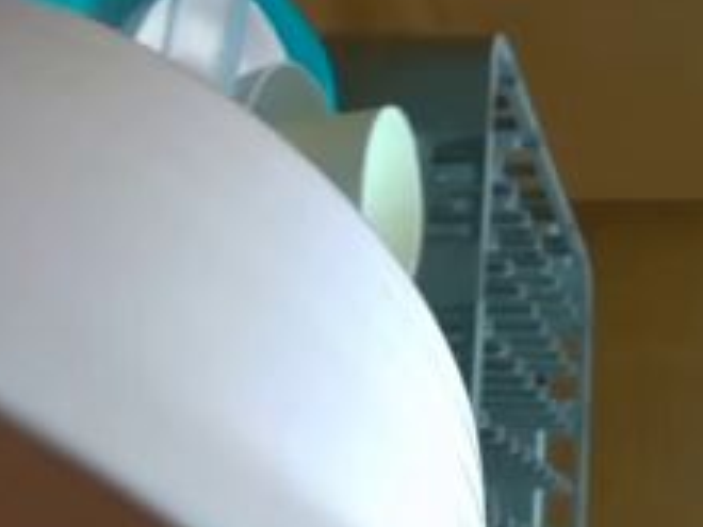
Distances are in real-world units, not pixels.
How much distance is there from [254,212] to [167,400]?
0.023 metres

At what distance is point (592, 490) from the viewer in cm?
114.8

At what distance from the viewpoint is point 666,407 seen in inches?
45.37

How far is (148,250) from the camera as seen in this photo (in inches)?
2.88

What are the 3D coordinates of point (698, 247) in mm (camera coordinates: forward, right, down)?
(1198, 413, -19)

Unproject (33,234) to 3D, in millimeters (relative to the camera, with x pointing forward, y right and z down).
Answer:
(68, -20, -2)

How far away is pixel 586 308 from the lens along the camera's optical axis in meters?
0.967

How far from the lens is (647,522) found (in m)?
1.120

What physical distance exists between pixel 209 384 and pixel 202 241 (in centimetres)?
1.3

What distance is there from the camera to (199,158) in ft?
0.276

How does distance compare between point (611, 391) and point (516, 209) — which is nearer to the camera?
point (516, 209)

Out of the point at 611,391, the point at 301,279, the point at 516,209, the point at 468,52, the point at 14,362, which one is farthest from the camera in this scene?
the point at 611,391

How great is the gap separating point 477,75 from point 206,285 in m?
0.522

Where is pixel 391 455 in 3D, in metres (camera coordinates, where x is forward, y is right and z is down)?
(0.079, 0.003, 0.015)

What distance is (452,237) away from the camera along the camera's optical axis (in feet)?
1.823

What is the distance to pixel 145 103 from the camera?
0.281 feet

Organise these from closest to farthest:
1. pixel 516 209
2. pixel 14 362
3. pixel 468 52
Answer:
1. pixel 14 362
2. pixel 468 52
3. pixel 516 209

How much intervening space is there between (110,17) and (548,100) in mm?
632

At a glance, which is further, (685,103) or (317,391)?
(685,103)

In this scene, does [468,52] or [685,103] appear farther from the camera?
[685,103]

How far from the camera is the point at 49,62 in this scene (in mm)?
84

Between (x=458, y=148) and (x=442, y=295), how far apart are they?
0.084 meters

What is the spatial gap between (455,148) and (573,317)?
43.4 centimetres
